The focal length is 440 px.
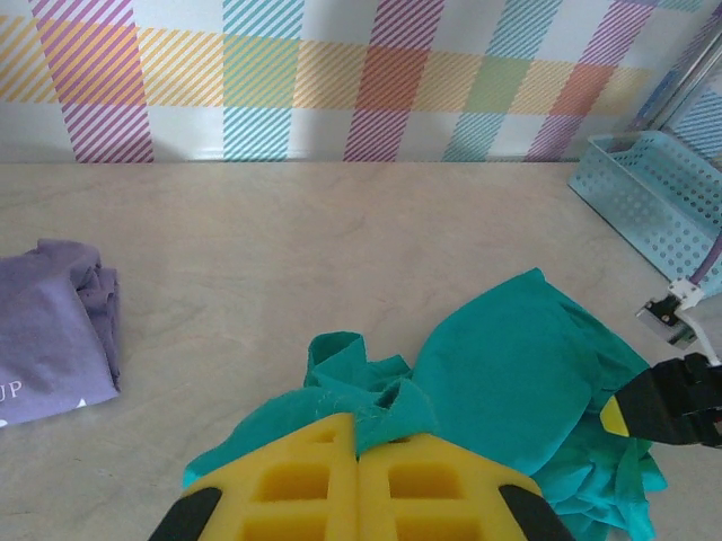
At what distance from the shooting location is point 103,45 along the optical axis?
45.4 cm

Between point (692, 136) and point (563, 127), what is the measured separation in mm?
237

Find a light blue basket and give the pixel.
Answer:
[660, 192]

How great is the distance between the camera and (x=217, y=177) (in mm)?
572

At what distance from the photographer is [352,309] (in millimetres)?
479

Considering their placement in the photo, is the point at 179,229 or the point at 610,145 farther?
the point at 610,145

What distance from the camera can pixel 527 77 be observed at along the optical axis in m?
0.661

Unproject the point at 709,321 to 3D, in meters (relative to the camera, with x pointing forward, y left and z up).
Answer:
(0.594, -0.481, -0.068)

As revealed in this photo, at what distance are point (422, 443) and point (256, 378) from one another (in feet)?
1.149

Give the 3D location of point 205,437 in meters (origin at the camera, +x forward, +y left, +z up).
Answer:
(0.361, 0.122, -0.136)

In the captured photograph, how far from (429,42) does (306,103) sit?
0.177 meters

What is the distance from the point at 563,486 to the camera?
0.370 meters

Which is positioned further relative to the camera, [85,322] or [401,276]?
[401,276]

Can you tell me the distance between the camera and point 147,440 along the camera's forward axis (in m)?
0.350

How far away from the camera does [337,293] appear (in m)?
0.489

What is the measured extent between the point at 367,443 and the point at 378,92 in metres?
0.593

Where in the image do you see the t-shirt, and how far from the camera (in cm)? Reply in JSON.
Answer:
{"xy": [508, 372], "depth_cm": 43.2}

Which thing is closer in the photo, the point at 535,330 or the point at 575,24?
the point at 535,330

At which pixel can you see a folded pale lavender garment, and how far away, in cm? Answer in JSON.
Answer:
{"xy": [51, 331], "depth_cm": 34.0}

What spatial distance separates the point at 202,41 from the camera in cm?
48.1
